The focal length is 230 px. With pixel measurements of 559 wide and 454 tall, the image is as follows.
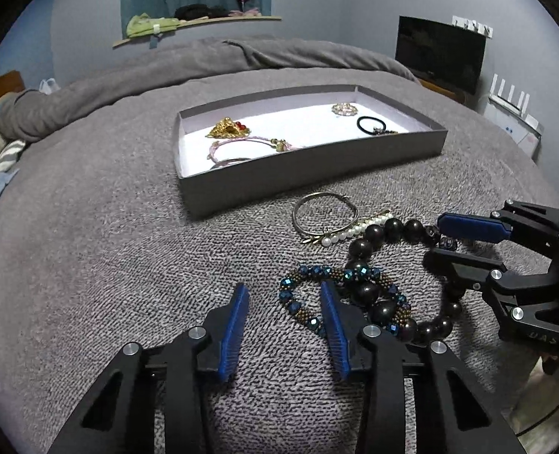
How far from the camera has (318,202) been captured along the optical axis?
166mm

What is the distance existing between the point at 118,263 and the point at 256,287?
101 mm

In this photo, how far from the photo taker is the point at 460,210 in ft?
0.508

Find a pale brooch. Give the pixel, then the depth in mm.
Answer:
(344,109), 308 mm

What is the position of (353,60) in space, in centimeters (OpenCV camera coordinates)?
(28.3, -65.3, 69.1)

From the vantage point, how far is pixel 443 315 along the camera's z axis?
97mm

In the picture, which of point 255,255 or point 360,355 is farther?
point 255,255

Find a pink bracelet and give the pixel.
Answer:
(244, 145)

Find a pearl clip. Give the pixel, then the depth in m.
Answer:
(355, 230), 0.144 m

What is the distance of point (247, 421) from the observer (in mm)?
70

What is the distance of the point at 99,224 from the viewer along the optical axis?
163 mm

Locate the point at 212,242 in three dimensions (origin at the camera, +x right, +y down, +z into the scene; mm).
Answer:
(-43, 10, 144)

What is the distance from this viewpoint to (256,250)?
0.137m

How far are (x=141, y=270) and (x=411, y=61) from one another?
1.933 meters

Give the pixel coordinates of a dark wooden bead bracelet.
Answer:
(382,273)

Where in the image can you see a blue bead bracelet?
[315, 295]

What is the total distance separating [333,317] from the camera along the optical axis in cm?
8.7

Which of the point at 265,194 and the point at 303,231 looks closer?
the point at 303,231

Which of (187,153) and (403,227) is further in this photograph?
(187,153)

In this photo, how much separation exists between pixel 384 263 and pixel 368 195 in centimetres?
6.3

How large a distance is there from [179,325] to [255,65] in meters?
0.779

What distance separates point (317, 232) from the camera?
14.6 cm

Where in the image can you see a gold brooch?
(227, 129)
